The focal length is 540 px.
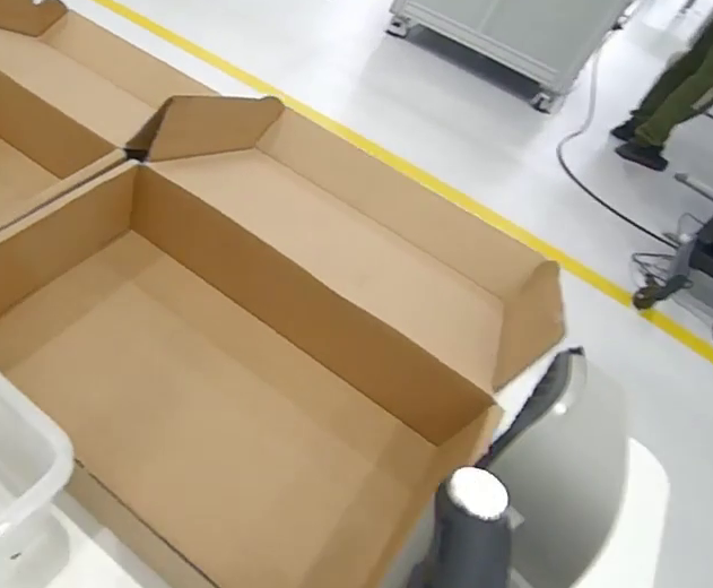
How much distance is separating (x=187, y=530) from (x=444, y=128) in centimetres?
208.6

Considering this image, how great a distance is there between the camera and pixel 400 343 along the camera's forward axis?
39.6cm

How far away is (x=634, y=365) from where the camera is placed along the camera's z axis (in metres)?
1.614

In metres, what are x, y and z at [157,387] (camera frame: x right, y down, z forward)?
(-0.139, 0.064, 0.358)

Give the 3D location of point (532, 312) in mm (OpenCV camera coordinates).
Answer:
(136, 15, 479)

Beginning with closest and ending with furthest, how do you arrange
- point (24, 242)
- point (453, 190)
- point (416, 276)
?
point (24, 242) < point (416, 276) < point (453, 190)

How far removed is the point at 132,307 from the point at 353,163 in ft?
0.972

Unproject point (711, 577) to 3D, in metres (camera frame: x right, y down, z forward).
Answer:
(0.725, 0.580, 1.233)

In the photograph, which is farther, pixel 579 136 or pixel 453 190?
pixel 579 136

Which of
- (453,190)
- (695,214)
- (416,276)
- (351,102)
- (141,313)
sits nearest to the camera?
(141,313)

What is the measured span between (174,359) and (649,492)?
1.279 feet

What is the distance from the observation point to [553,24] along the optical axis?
2408 mm

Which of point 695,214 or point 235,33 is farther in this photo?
point 695,214

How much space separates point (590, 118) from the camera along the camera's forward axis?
9.133ft

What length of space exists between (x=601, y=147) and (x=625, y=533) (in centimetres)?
242.4

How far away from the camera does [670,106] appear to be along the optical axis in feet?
7.822

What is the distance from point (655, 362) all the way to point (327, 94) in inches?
53.34

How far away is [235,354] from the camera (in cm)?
40.4

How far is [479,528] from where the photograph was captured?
0.083 meters

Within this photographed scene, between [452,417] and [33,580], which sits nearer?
[33,580]

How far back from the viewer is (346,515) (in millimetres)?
357

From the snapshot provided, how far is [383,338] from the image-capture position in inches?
15.68

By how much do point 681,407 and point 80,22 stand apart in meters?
1.620
